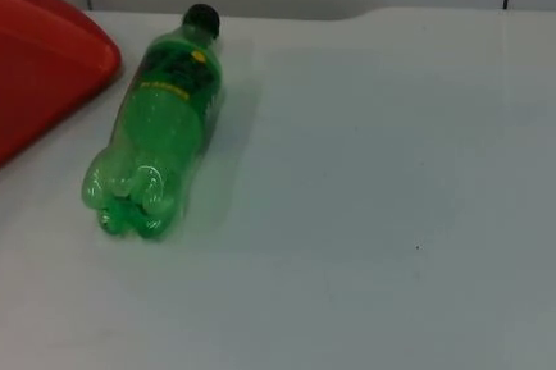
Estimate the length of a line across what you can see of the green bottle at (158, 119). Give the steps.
Physical span: about 6.2 cm
Edge pixels: (123, 102), (205, 142)
Apparent span = sqrt((205 - 123)^2 + (142 - 102)^2) = 91 px
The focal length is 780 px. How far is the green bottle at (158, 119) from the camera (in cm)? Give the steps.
Distance = focal length * physical span / apparent span = 780 * 6.2 / 91 = 53.1 cm
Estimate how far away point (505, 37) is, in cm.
69.1
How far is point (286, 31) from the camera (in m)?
0.704
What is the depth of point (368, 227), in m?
0.540
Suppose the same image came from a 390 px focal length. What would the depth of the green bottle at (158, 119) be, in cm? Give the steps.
Distance = focal length * physical span / apparent span = 390 * 6.2 / 91 = 26.6 cm
